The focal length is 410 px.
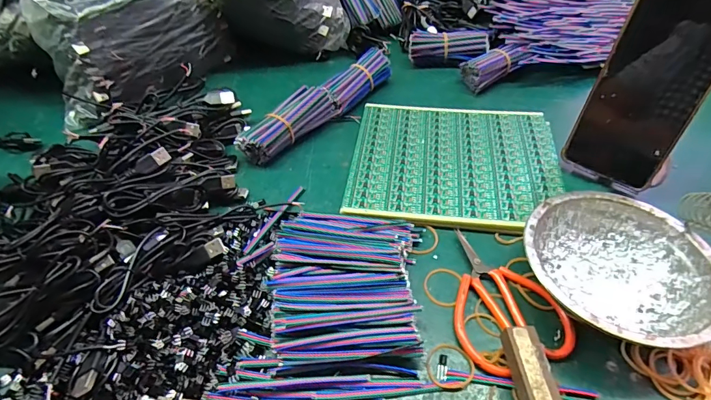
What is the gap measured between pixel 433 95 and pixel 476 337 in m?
0.303

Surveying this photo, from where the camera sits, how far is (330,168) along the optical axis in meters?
0.421

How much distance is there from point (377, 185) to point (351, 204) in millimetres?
33

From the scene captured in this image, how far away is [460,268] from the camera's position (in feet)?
1.099

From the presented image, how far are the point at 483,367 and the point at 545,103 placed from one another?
326 millimetres

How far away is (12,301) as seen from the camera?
291mm

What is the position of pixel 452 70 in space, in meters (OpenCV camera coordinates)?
(0.124, -0.165, 0.529)

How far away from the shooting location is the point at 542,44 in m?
0.500

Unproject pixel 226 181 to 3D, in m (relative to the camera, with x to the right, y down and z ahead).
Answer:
(-0.119, -0.017, 0.382)

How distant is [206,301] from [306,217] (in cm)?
10.8

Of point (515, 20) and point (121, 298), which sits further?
point (515, 20)

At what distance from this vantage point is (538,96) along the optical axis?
48.5 centimetres

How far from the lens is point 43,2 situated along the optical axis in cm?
42.1

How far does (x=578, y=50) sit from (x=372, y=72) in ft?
0.815

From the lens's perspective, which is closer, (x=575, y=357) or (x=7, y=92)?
(x=575, y=357)

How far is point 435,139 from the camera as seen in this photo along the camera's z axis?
0.427 m

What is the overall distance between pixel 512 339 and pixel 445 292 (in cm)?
6.5

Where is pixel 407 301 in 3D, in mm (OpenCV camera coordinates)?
(38, 74, 300)

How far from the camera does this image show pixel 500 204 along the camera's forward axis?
0.364m

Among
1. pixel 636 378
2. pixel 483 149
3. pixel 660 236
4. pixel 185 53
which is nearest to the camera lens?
pixel 636 378

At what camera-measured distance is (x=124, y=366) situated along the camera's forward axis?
272 mm

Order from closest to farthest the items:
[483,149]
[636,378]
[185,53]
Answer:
[636,378] → [483,149] → [185,53]
